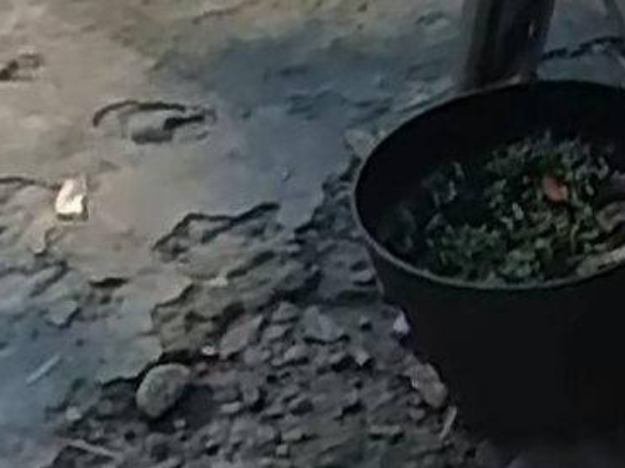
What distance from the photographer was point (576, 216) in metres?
1.394

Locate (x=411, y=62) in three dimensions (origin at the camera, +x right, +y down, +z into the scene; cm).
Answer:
(14.6, -25.4, 198.5)

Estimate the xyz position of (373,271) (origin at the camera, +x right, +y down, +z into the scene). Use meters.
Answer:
(0.078, 0.047, 1.698)

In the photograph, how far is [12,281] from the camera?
1.725m

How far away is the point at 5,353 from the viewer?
1.645 m

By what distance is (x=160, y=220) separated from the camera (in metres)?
1.776

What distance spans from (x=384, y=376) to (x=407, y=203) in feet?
0.835

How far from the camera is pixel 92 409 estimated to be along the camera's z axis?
1580 mm

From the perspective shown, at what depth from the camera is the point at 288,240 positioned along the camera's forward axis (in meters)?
1.766

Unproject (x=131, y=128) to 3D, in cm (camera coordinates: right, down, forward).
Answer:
(-24.4, -14.6, 192.9)

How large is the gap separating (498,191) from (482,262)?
0.112m

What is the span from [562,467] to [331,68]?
2.749 ft

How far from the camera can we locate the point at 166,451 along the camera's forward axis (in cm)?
155.2

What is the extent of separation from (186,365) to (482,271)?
0.432 m

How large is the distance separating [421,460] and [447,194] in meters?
0.295

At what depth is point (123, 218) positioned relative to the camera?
5.866 feet

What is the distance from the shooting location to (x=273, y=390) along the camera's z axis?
160.4cm

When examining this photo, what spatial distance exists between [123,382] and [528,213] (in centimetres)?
52.0
